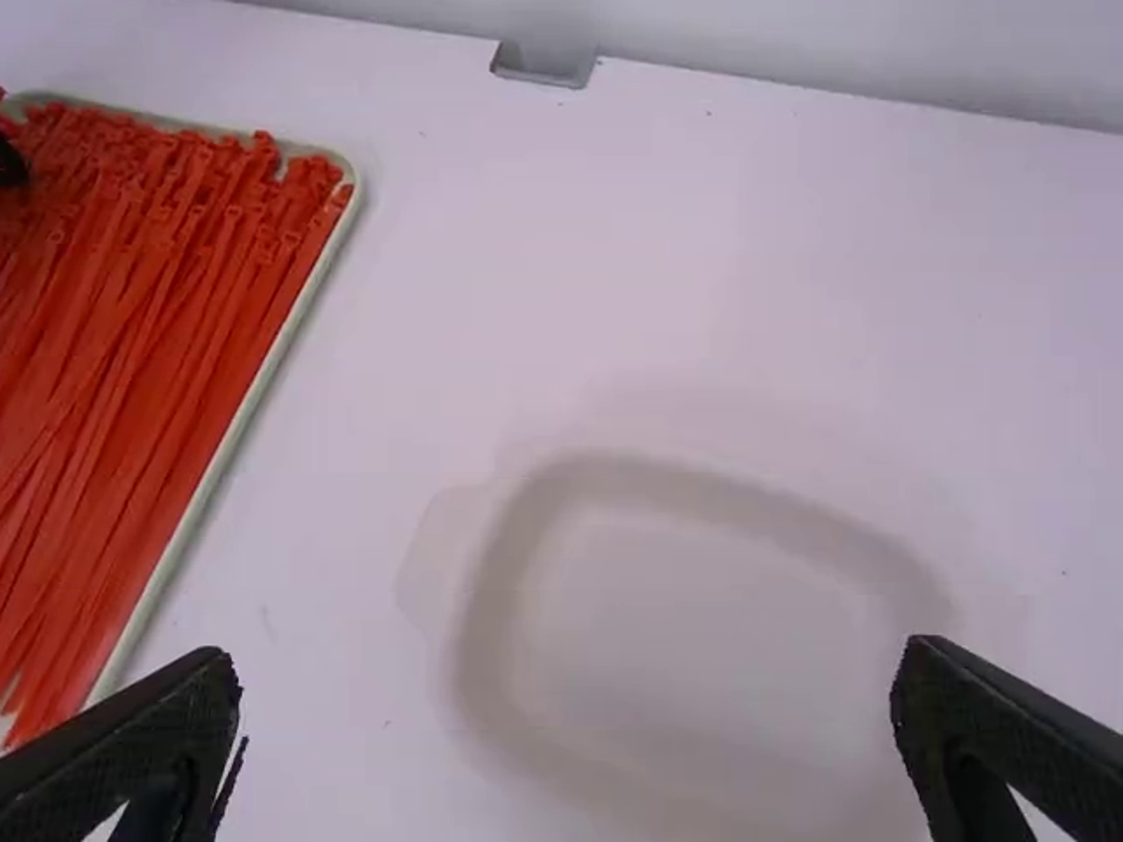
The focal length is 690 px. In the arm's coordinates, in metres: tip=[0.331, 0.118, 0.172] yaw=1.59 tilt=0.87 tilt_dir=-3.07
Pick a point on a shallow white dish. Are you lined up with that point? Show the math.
Shallow white dish: pixel (527, 509)
Where the gripper would land if lowered straight down: (604, 716)
Gap right in the image ≈ -0.033 m
Gap up in the image ≈ 0.090 m
Image right, in the arm's axes = (cos(yaw), sin(yaw)) = (cos(1.59), sin(1.59)) = (-0.019, 1.000)
Image up, in the arm's axes = (-sin(yaw), cos(yaw)) = (-1.000, -0.019)
Move = gap right · image right + gap up · image up = -0.033 · (-0.019, 1.000) + 0.090 · (-1.000, -0.019) = (-0.089, -0.035) m
New position = tip + move = (0.331, 0.118) + (-0.089, -0.035) = (0.242, 0.083) m
Distance to move = √((-0.089)² + (-0.035)²) = 0.096 m
Lined up (within 0.02 m)? 0.096 ≥ 0.02, so no
